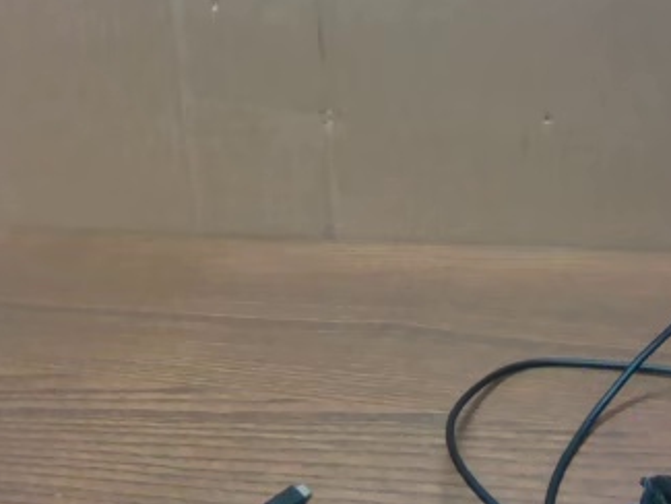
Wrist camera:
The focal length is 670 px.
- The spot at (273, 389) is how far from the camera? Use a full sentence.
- The distance between the lens and the spot at (273, 389) is 0.436 m.
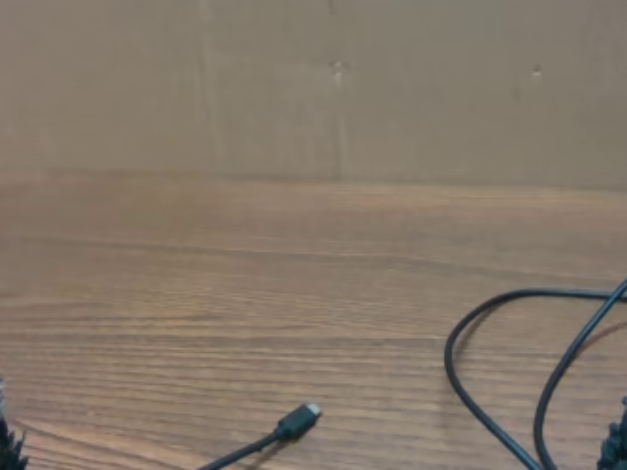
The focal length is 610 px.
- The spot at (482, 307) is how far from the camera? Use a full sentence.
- The distance between the lens and the spot at (482, 307) is 0.429 m.
